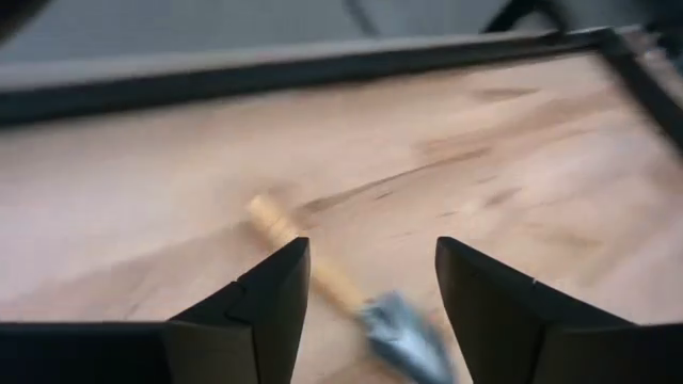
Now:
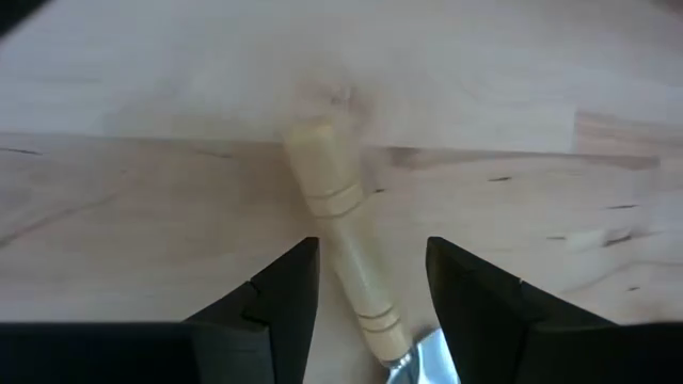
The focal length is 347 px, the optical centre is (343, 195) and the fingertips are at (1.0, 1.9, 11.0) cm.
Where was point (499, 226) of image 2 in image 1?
[399, 220]
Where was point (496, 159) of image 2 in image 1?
[374, 186]
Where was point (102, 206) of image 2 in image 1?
[172, 278]
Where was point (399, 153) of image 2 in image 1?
[315, 203]
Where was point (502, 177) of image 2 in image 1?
[383, 194]
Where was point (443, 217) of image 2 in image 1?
[358, 227]
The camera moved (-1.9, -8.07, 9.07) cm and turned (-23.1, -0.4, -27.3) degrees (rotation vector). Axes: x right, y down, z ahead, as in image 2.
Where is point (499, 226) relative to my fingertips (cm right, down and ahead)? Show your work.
Match in image 1: (399, 220)
Lens distortion: small
Corrected for the turn = (399, 220) rotated by (23.1, 0.4, 27.3) degrees = (419, 107)
Disparity in y = 107 - 226 = -119 px
Pixels from centre = 107 - 195 = -88 px
Depth = (focal length × move down - pixels from centre × move ahead) / disparity = (347 × (-8.07) - (-88) × 9.07) / (-119) = (-2800.29 - (-798.16)) / (-119) = -2002.13 / (-119) = 16.8 cm
Right of the camera = (x - centre x) × depth / focal length = (499 - 343) × 16.8 / 347 = 7.6 cm
Down from the camera = (y - centre y) × depth / focal length = (226 - 195) × 16.8 / 347 = 1.5 cm
Offset = (right, down, depth) - fingertips = (7.6, 1.5, 16.8) - (1.0, 1.9, 11.0) = (6.6, -0.4, 5.8) cm
Would the fingertips close on that exact spot? no
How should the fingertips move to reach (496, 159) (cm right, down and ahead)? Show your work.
Match in image 1: (374, 186)
Lens distortion: small
Corrected for the turn = (374, 186) rotated by (23.1, 0.4, 27.3) degrees = (415, 60)
Disparity in y = 60 - 159 = -99 px
Pixels from centre = 60 - 195 = -135 px
Depth = (focal length × move down - pixels from centre × move ahead) / disparity = (347 × (-8.07) - (-135) × 9.07) / (-99) = (-2800.29 - (-1224.45)) / (-99) = -1575.84 / (-99) = 15.9 cm
Right of the camera = (x - centre x) × depth / focal length = (496 - 343) × 15.9 / 347 = 7.0 cm
Down from the camera = (y - centre y) × depth / focal length = (159 - 195) × 15.9 / 347 = -1.6 cm
Offset = (right, down, depth) - fingertips = (7.0, -1.6, 15.9) - (1.0, 1.9, 11.0) = (6.0, -3.5, 4.9) cm
Would the fingertips close on that exact spot? no
